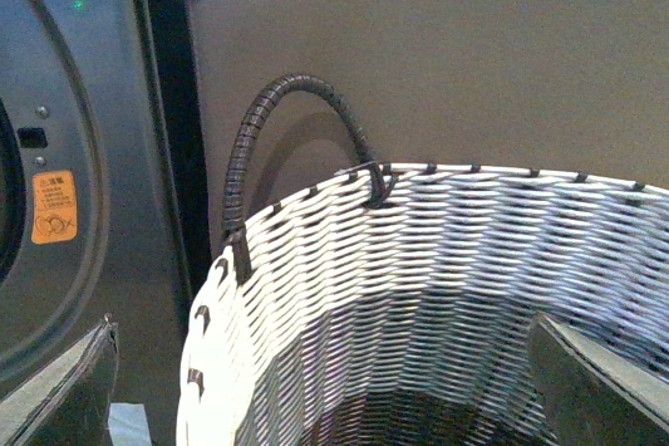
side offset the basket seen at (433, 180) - 116 mm to the right
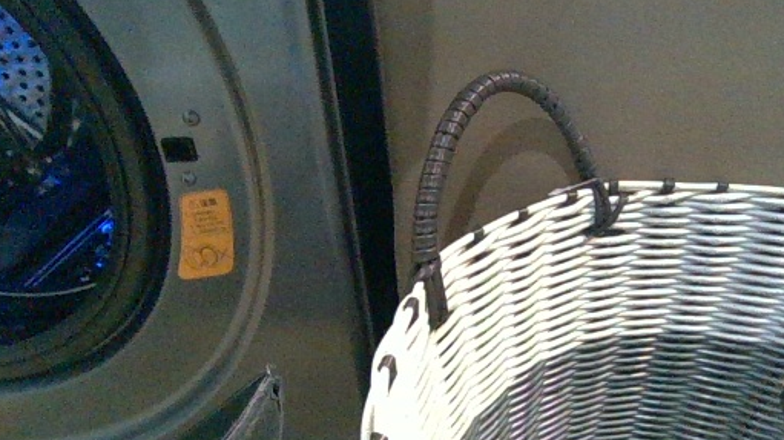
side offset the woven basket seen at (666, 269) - 123 mm to the right
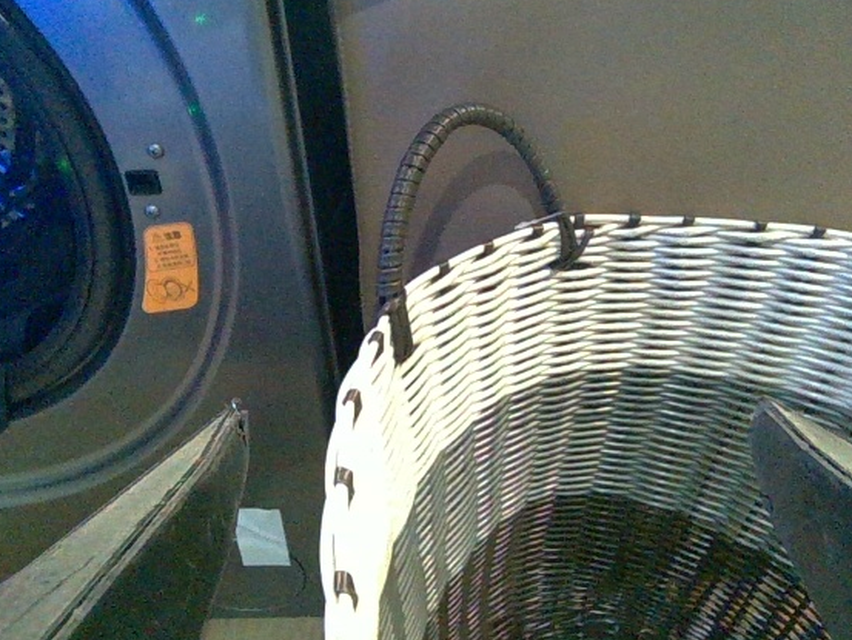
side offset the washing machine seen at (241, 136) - 115 mm to the left
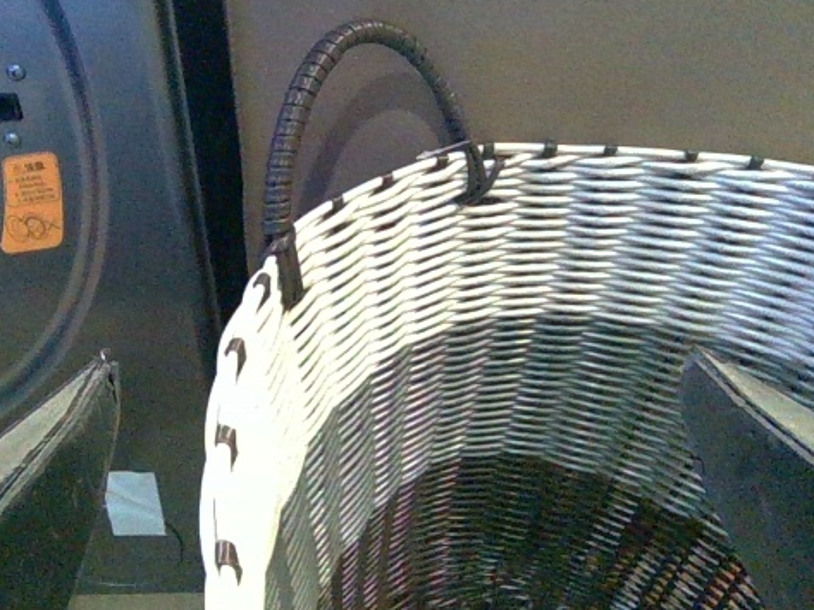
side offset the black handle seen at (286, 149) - 24 mm to the left
